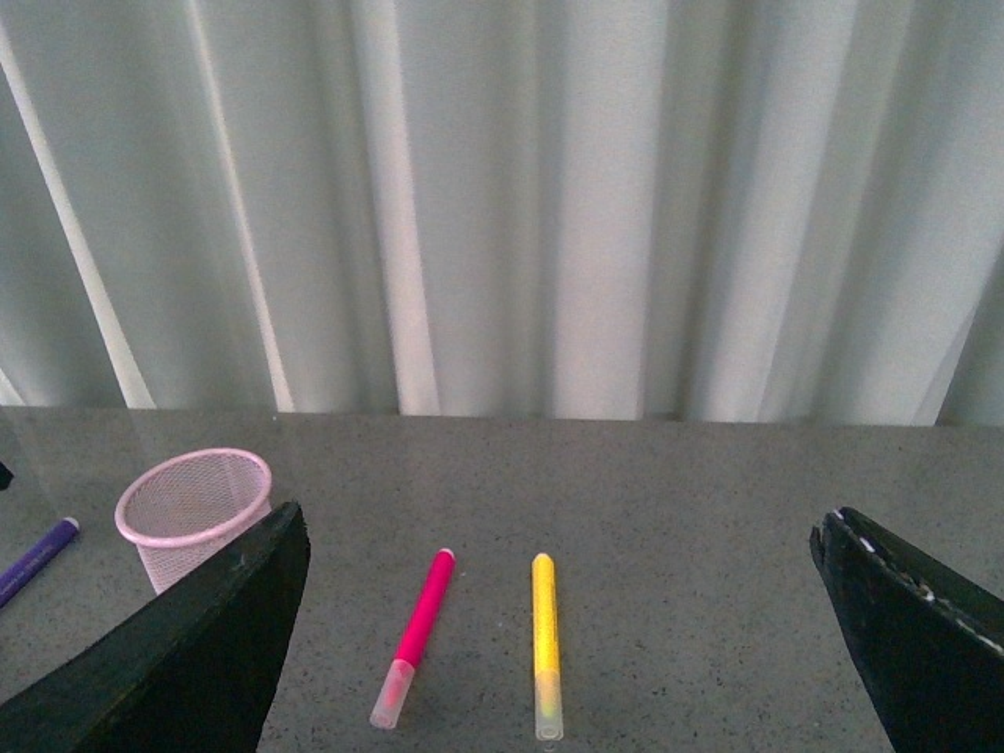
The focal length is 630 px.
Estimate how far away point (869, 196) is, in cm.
54.8
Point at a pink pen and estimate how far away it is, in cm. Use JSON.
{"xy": [416, 637], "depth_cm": 39.9}
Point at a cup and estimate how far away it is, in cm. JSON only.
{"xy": [192, 510], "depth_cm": 44.5}
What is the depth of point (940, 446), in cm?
59.9
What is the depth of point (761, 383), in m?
0.62
